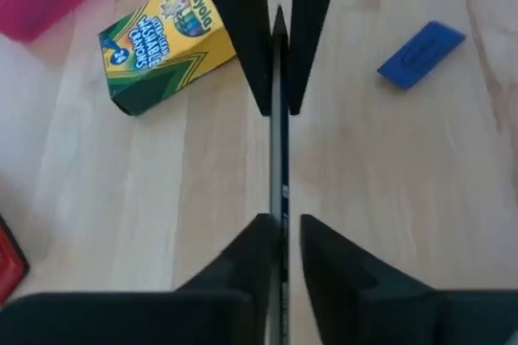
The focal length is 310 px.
Input: What planar nudge makes the fingers point straight at the green-yellow crayon box located at 165,44? Report lengths in centimeters.
Output: left by 7.5, then up by 6.7
Input: if the hand moves 16 cm straight ahead, does it still fall short of the blue eraser located at 438,38
Output: Nope
Input: My fingers vs the blue eraser located at 438,38: how far apart, left to right? Report lengths in centimeters.
Output: right by 9.2
Input: 29 cm forward along the gripper axis — would that still leave it short of the green-yellow crayon box located at 165,44?
Output: Nope
